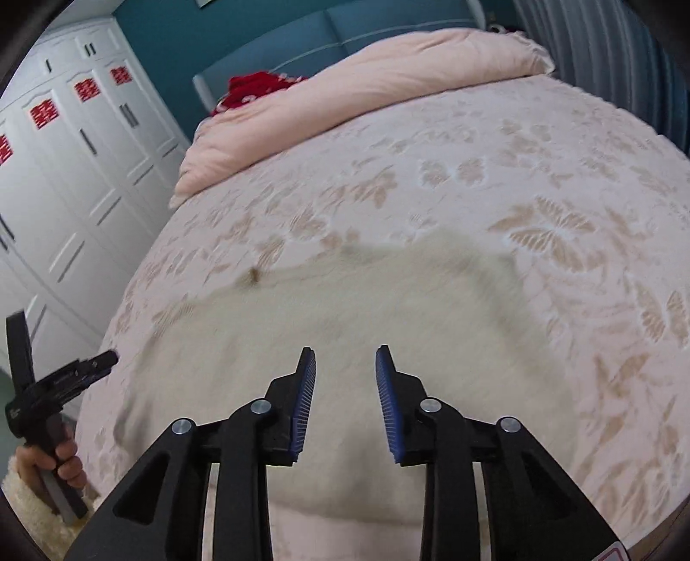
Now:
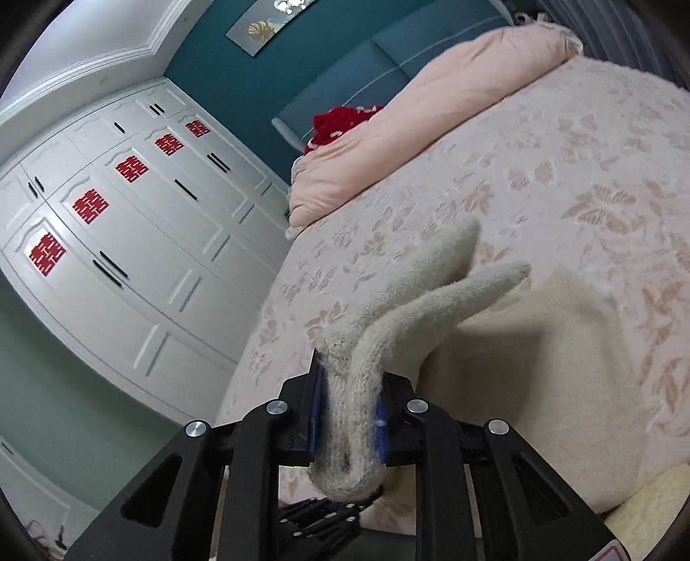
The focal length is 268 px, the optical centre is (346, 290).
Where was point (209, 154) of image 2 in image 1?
[122, 105]
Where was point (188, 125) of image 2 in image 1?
[112, 71]
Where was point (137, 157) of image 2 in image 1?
[52, 101]
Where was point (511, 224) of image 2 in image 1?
[411, 226]
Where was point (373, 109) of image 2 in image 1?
[297, 79]
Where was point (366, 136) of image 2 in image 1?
[273, 105]
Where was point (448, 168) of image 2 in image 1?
[351, 149]
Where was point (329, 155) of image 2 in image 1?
[233, 120]
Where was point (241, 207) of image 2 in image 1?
[138, 167]
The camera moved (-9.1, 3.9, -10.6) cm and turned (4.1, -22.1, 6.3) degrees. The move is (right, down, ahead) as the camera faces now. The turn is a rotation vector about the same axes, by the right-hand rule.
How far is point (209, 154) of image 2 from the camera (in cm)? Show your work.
In image 1: (122, 105)
Lens distortion: too large to triangulate
Depth by eye ≈ 169.7 cm
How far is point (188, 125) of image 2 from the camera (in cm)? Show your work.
In image 1: (112, 71)
Lens distortion: too large to triangulate
Depth by eye ≈ 158.6 cm
